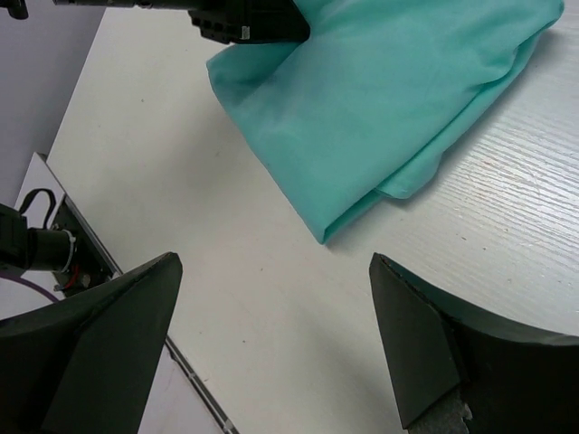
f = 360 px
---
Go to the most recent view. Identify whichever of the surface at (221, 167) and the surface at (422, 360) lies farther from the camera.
Looks like the surface at (221, 167).
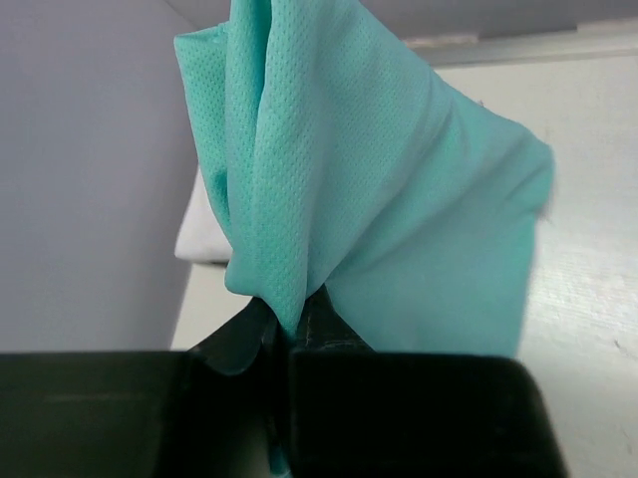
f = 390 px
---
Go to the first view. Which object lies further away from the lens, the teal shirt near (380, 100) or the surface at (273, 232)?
The surface at (273, 232) is deeper.
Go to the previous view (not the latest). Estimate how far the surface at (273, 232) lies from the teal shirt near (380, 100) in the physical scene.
~14.5 cm
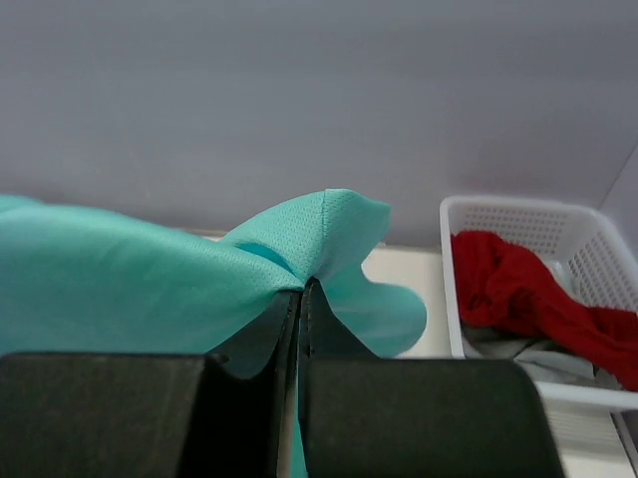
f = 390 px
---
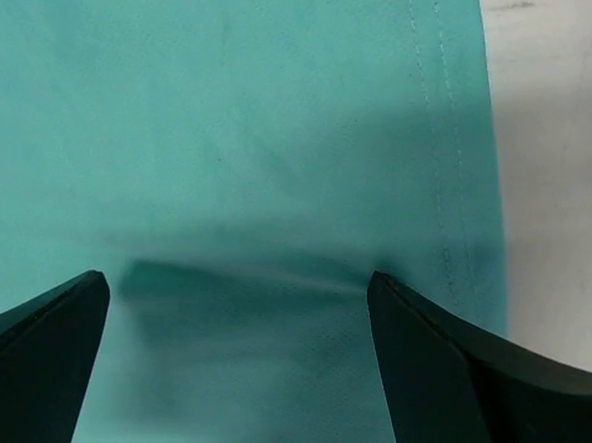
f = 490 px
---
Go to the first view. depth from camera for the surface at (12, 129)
The depth is 66.8 cm.
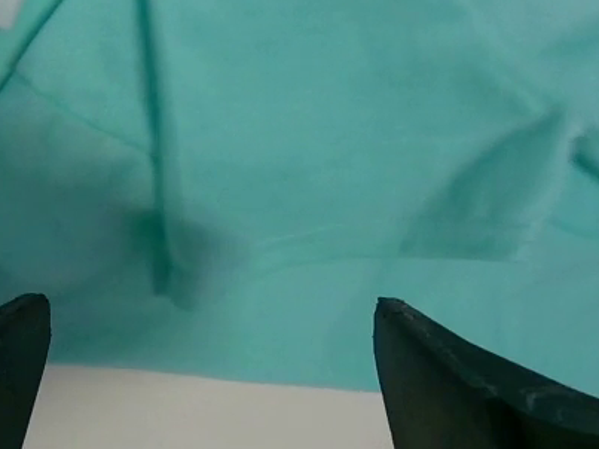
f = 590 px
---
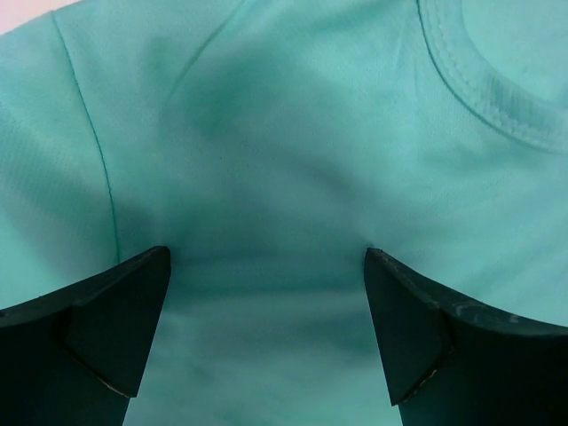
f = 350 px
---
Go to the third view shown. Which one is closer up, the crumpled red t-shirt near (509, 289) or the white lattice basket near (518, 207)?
the crumpled red t-shirt
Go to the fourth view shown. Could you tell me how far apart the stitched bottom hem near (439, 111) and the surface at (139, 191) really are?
My estimate is 9.4 cm.
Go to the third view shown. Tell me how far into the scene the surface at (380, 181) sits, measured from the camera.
About 68.2 cm.
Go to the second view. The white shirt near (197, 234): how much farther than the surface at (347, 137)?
About 25.1 cm.
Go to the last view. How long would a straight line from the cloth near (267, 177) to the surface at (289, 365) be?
That's roughly 9.3 cm.
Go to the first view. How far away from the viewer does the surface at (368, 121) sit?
Approximately 26.6 cm.
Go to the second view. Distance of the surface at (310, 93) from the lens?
About 9.5 cm.
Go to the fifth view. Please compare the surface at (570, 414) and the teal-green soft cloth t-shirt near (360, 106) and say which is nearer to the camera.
Pretty sure it's the surface at (570, 414).
